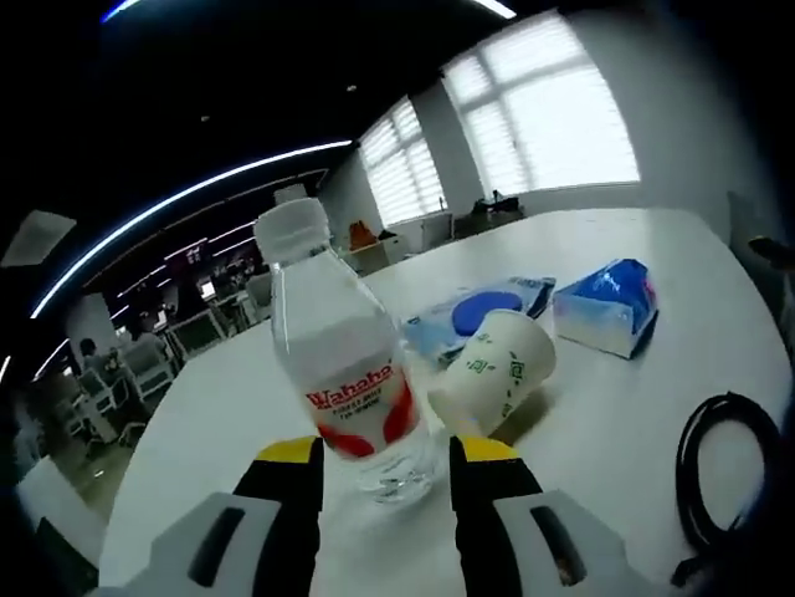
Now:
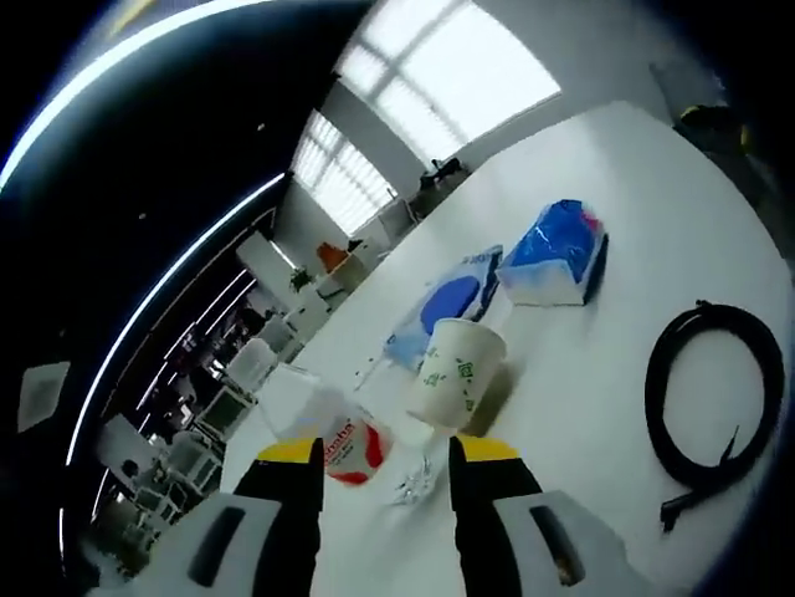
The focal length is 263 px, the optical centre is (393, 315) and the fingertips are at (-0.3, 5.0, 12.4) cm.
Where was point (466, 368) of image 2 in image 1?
[517, 368]
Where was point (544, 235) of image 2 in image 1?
[612, 279]
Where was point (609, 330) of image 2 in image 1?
[650, 388]
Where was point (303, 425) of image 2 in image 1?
[318, 348]
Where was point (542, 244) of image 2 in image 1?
[608, 287]
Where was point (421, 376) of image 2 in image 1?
[462, 359]
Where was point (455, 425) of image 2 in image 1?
[488, 426]
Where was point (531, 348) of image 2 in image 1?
[571, 380]
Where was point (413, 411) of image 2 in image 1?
[443, 392]
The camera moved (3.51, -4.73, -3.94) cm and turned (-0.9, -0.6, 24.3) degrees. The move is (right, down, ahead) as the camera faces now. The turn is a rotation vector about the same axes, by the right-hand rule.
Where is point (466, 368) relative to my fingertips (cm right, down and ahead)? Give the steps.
In image 1: (517, 368)
Lens distortion: too large to triangulate
Estimated depth ≈ 20.1 cm
Right of the camera ≈ 5.8 cm
Down from the camera ≈ 4.2 cm
Offset = (right, down, depth) - fingertips = (5.8, 4.2, 20.1) - (-0.3, 5.0, 12.4) = (6.1, -0.8, 7.7) cm
Would closing now pinch that exact spot? no
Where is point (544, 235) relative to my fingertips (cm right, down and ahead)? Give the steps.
In image 1: (612, 279)
Lens distortion: too large to triangulate
Estimated depth ≈ 22.6 cm
Right of the camera ≈ 15.3 cm
Down from the camera ≈ -8.1 cm
Offset = (right, down, depth) - fingertips = (15.3, -8.1, 22.6) - (-0.3, 5.0, 12.4) = (15.6, -13.1, 10.2) cm
Would closing now pinch that exact spot? no
